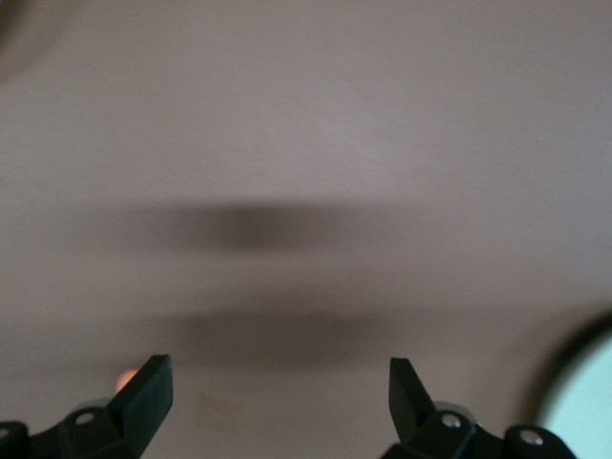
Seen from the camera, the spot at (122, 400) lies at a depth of 11.6 centimeters.
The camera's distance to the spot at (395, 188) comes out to 22.9 centimeters.
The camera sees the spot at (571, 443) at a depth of 24.4 centimeters.
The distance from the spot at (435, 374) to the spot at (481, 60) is 20.0 centimeters.
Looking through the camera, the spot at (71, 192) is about 22.6 centimeters away.
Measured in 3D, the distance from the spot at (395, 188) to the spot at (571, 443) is 20.7 centimeters.
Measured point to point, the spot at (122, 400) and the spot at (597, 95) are 29.3 centimeters apart.
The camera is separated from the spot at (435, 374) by 24.3 centimeters.
